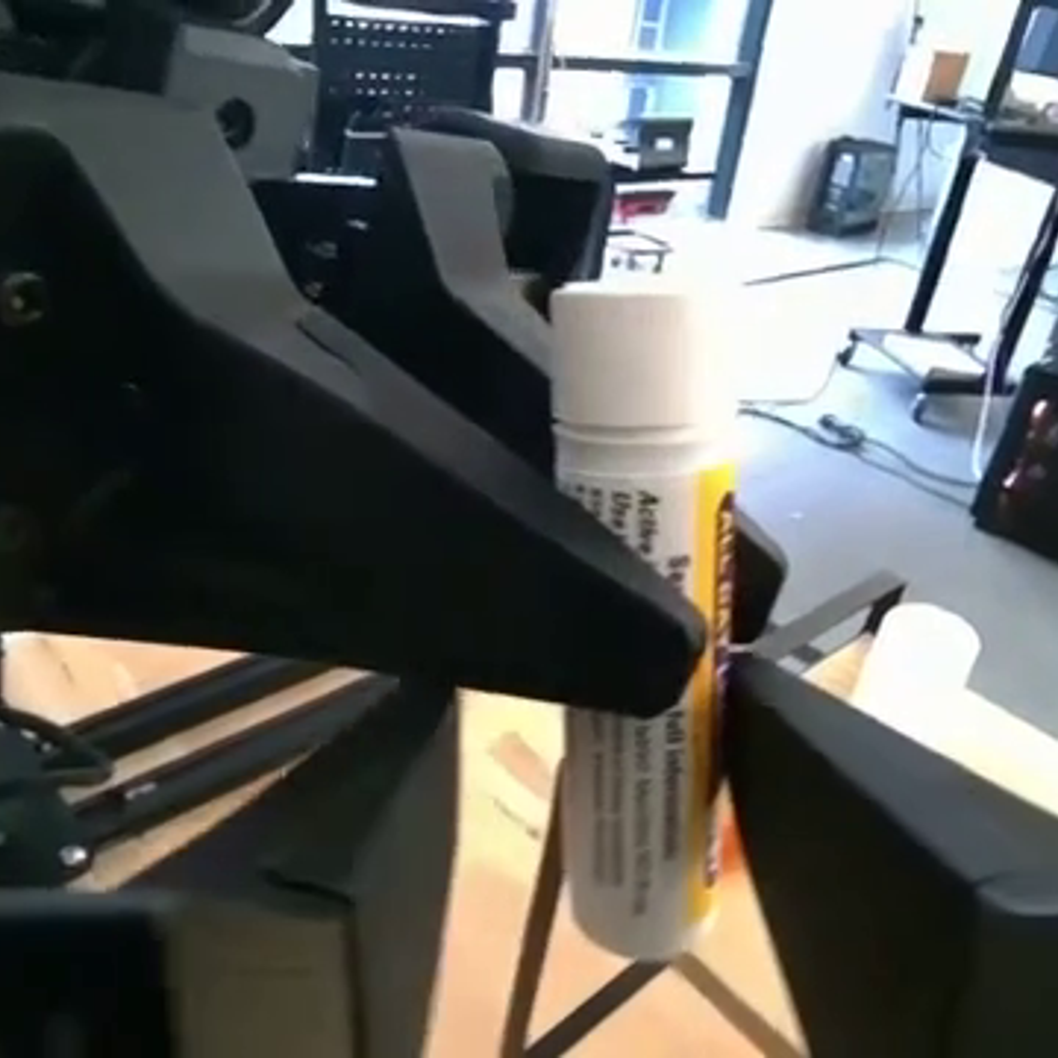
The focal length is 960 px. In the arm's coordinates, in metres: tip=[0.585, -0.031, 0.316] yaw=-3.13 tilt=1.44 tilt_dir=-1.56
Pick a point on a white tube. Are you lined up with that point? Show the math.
White tube: at (648, 327)
Going straight down, the gripper lands at: (604, 690)
Offset right in the image ≈ -0.001 m
Offset up in the image ≈ 0.002 m
Image right, in the arm's axes = (cos(yaw), sin(yaw)) = (cos(-3.13), sin(-3.13)) = (-1.000, -0.012)
Image up, in the arm's axes = (-sin(yaw), cos(yaw)) = (0.012, -1.000)
Move = offset right * image right + offset up * image up = -0.001 * (-1.000, -0.012) + 0.002 * (0.012, -1.000) = (0.001, -0.002) m
Target = tip + move = (0.585, -0.031) + (0.001, -0.002) = (0.586, -0.033) m
Length of the move = sqrt(0.001^2 + (-0.002)^2) = 0.002 m
Lined up (within 0.02 m)? 0.002 < 0.02, so yes
